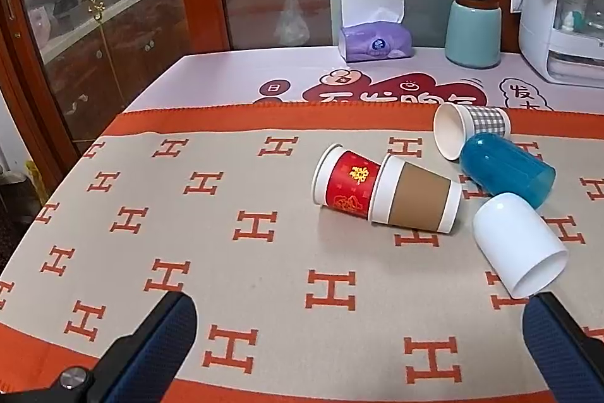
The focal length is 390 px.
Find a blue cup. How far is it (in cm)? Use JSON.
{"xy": [507, 170], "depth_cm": 40.1}
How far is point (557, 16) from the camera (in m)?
0.583
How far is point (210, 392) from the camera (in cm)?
27.4
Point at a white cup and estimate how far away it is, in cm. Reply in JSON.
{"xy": [519, 252], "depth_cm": 31.8}
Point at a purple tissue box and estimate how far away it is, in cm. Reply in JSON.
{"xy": [374, 36], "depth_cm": 71.7}
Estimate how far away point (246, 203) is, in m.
0.445
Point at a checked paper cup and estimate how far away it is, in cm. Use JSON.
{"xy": [471, 129], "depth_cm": 45.4}
